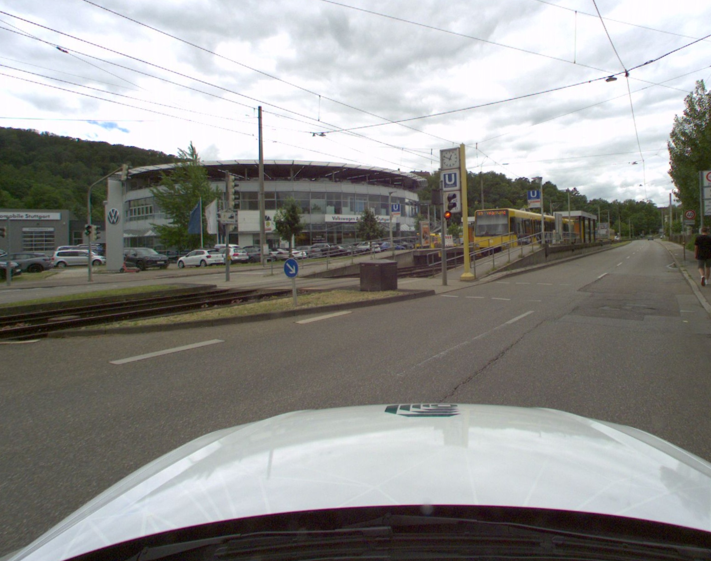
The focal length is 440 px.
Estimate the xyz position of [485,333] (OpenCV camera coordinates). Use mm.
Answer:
(2054, 811, 6817)

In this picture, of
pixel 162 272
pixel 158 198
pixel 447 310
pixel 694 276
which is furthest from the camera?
pixel 158 198

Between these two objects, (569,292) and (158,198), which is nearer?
(569,292)

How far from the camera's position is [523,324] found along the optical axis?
7556 mm

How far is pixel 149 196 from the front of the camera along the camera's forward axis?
66.4 meters

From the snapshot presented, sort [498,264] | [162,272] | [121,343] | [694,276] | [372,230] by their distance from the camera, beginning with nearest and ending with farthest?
[121,343], [694,276], [498,264], [162,272], [372,230]

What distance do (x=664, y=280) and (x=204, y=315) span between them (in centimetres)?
1514

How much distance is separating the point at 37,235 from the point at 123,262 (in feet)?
199

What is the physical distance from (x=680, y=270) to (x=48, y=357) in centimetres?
2346

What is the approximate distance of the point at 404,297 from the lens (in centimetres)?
1094

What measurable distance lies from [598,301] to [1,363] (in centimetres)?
1058

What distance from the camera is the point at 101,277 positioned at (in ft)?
91.1

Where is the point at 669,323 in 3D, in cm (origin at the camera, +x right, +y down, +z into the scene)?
(543, 76, 713)

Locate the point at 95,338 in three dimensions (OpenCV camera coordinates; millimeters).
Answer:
(-3852, 817, 7435)

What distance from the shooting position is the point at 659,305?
30.0 ft

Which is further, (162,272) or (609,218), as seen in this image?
(609,218)

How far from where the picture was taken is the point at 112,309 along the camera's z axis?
40.5 feet

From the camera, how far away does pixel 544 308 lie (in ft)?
29.4

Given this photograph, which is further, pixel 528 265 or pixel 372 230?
pixel 372 230

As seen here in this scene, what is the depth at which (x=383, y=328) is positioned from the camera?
739cm

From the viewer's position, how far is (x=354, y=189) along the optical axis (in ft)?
216

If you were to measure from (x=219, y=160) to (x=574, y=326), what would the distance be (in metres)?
59.7

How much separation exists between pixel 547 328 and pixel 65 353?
6.90 meters
